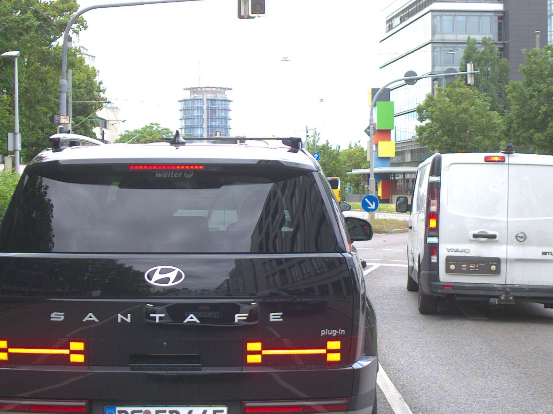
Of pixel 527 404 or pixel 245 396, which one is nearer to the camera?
pixel 245 396

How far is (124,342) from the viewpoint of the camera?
495cm

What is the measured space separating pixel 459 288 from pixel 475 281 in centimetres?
21

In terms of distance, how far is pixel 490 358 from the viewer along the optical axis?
10625 mm

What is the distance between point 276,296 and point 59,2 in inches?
2269

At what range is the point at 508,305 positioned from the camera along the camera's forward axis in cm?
1326

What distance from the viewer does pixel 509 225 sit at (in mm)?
13358

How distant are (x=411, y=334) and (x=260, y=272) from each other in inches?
304

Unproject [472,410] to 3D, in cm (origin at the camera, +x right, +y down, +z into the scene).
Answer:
(136, 140, 820)

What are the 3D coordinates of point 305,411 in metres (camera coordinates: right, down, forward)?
(0.12, 0.84, 4.91)

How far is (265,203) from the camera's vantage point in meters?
5.05

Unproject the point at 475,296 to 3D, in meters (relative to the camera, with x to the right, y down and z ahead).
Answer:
(2.23, 1.00, 13.31)

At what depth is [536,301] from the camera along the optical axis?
44.5 feet

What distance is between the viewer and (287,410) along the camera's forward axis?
4874mm

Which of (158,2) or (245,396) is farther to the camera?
(158,2)

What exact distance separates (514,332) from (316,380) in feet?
26.6

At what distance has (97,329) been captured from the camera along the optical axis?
4.82 m

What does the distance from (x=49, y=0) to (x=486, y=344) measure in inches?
1891

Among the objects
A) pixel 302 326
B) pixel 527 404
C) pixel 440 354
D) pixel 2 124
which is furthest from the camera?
pixel 2 124

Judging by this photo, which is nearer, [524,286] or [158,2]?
[524,286]

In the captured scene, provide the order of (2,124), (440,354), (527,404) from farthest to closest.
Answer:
(2,124)
(440,354)
(527,404)

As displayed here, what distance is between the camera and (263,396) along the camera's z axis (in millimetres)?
4994

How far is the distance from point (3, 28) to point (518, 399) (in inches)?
1607
